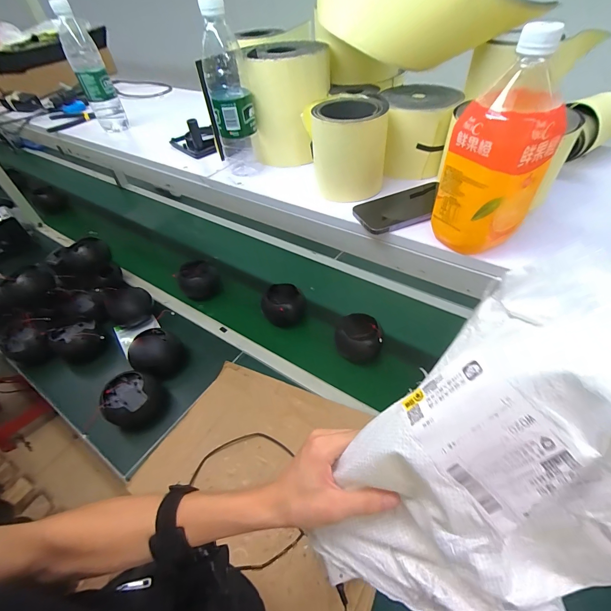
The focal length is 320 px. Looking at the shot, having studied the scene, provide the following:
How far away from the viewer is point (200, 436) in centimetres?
77.9

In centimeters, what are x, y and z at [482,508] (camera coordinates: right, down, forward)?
(12.0, 13.9, 21.3)

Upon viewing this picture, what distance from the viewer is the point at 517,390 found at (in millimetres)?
193

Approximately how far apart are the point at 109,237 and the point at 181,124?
0.761 m

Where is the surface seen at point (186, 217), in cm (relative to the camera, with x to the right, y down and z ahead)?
(-57.1, -41.9, 155.0)

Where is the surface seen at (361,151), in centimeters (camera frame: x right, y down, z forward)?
(7.8, -21.2, 44.2)

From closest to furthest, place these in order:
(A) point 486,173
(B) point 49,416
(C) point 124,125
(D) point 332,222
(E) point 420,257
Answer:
(A) point 486,173 < (E) point 420,257 < (D) point 332,222 < (C) point 124,125 < (B) point 49,416

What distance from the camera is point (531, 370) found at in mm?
189

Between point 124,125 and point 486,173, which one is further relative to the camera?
point 124,125

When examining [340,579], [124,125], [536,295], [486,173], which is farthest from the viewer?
[124,125]

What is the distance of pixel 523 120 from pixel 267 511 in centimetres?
42.3

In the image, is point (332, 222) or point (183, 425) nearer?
point (332, 222)

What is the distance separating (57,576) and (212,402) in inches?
20.37

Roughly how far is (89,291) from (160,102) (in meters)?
0.642

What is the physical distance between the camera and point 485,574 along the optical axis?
220 mm

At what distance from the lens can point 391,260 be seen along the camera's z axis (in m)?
0.451

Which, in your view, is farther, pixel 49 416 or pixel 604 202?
pixel 49 416

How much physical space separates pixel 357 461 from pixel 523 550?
12.9 cm

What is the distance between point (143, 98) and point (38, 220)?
0.866 m

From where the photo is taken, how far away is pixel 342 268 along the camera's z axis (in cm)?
117.5

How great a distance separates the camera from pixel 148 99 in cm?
101.8

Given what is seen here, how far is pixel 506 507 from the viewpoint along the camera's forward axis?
205 millimetres

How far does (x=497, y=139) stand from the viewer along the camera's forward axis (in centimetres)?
28.9
